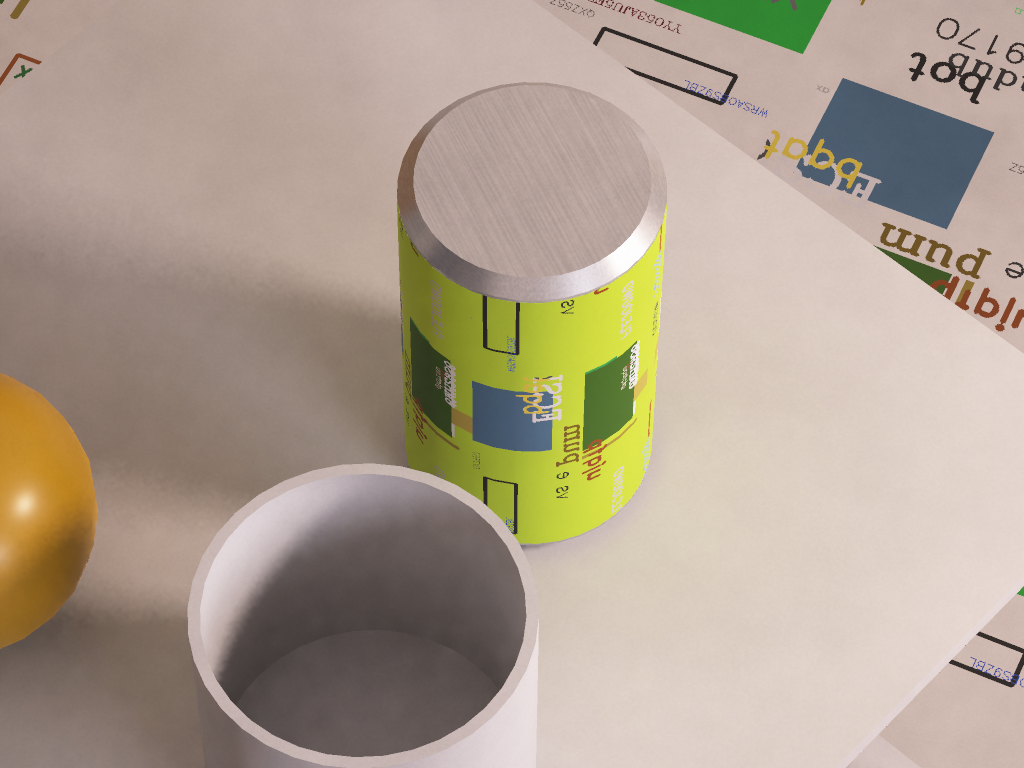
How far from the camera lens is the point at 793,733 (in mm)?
1018

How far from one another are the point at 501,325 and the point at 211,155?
187mm

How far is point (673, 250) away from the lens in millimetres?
1102

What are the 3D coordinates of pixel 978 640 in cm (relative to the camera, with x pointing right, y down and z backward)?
(19.0, 10.5, -161.8)

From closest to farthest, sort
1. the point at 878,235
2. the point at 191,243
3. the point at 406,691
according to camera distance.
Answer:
1. the point at 406,691
2. the point at 191,243
3. the point at 878,235

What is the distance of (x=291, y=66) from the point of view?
3.728 feet

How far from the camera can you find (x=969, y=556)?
1048 mm

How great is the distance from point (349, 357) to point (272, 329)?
0.02 m

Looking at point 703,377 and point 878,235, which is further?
point 878,235

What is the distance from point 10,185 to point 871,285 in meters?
0.24

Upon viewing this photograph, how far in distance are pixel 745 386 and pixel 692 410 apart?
0.02 m

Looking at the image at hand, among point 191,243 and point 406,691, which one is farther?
point 191,243

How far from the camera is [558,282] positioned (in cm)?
94.9

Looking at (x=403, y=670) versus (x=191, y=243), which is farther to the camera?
(x=191, y=243)

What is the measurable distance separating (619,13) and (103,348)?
74.8 cm

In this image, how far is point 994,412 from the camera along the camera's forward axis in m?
1.07

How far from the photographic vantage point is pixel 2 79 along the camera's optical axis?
1.77 meters

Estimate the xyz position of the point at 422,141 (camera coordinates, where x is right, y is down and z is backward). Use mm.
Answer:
(-22, -59, -970)

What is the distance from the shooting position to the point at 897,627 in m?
1.04

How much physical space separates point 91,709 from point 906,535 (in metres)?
0.22

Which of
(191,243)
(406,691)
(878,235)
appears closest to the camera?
(406,691)

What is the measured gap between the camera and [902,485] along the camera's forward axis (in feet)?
3.48

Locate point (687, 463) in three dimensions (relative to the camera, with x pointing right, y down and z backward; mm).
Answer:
(47, 21, -1063)
